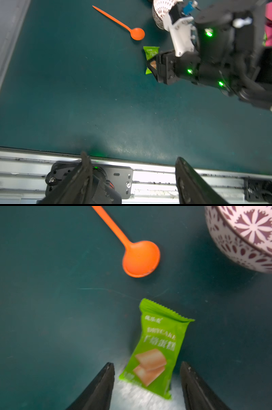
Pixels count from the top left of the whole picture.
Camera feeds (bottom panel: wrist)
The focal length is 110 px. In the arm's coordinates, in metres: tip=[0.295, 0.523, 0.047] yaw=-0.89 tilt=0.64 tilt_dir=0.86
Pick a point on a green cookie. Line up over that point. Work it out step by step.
Green cookie: at (156, 347)
Where the gripper would land: (144, 369)
Error right in the image ≈ 0.010 m
Error up in the image ≈ 0.017 m
Image right, in the arm's axes = (cos(yaw), sin(yaw)) = (cos(-0.89), sin(-0.89)) = (0.629, -0.777)
Image up, in the arm's axes = (-sin(yaw), cos(yaw)) = (0.777, 0.629)
Move = error right × image right + error up × image up = 0.010 × (0.629, -0.777) + 0.017 × (0.777, 0.629) = (0.019, 0.003) m
New position = tip + move = (0.295, 0.523) + (0.019, 0.003) = (0.314, 0.526) m
Distance to move = √(0.019² + 0.003²) = 0.019 m
Already lined up (within 0.02 m)? 0.019 < 0.02, so yes
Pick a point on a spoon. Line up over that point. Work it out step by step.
Spoon: at (140, 259)
Where the gripper would land: (144, 369)
Error right in the image ≈ -0.007 m
Error up in the image ≈ 0.105 m
Image right, in the arm's axes = (cos(yaw), sin(yaw)) = (cos(-0.89), sin(-0.89)) = (0.629, -0.777)
Image up, in the arm's axes = (-sin(yaw), cos(yaw)) = (0.777, 0.629)
Move = error right × image right + error up × image up = -0.007 × (0.629, -0.777) + 0.105 × (0.777, 0.629) = (0.077, 0.071) m
New position = tip + move = (0.295, 0.523) + (0.077, 0.071) = (0.372, 0.594) m
Distance to move = √(0.077² + 0.071²) = 0.105 m
Already lined up (within 0.02 m)? 0.105 ≥ 0.02, so no
